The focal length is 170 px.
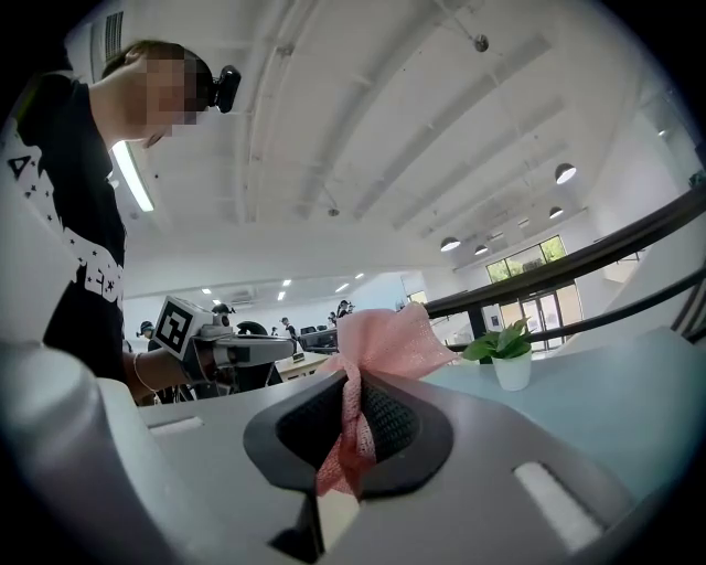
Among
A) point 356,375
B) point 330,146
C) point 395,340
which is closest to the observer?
point 356,375

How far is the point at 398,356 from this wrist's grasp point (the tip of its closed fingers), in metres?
0.042

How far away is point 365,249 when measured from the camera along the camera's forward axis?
4362 millimetres

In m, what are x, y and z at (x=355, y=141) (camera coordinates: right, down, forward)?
(0.065, -2.449, 2.303)

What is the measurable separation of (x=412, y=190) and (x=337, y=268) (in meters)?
2.742

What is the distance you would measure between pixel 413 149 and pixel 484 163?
6.017 ft

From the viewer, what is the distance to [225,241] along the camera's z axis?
2687 mm

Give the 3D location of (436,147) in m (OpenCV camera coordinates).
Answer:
(1.669, -2.762, 2.532)

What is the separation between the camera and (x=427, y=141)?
7.788 feet

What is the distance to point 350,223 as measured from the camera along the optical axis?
14.188 feet

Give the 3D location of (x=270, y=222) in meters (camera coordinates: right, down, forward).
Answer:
(-1.735, -1.379, 3.246)

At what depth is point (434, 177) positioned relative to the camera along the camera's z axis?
3338 mm

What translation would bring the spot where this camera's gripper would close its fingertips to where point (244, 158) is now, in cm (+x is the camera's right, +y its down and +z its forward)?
(-150.2, -185.7, 165.5)

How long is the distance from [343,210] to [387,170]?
1.416 metres

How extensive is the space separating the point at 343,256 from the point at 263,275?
1.870 metres

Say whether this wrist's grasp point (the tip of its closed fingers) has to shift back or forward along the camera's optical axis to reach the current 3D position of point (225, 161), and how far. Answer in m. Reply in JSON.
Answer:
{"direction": "forward", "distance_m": 1.663}

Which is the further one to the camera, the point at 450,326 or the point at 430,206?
the point at 450,326

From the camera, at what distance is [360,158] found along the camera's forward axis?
266.8cm

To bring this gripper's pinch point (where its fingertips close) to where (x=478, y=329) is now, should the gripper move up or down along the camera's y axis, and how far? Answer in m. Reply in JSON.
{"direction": "down", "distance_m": 0.129}

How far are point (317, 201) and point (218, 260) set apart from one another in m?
2.259

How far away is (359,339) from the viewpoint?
0.116 m

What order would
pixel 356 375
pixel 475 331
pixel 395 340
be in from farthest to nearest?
pixel 475 331 → pixel 395 340 → pixel 356 375

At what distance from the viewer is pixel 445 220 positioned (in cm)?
466.2

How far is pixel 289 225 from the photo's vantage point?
345.1cm

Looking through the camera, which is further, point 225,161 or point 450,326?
point 450,326

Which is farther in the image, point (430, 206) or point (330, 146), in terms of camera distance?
point (430, 206)

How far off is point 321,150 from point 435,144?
2.173 meters
